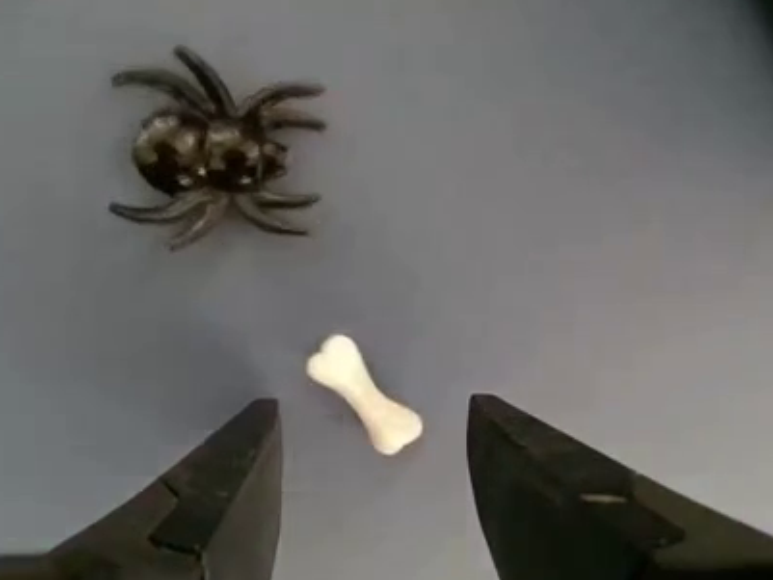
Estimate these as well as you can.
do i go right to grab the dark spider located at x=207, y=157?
No

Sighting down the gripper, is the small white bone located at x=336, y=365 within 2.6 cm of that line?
Yes

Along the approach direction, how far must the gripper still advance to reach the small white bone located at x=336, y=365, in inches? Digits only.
0.2

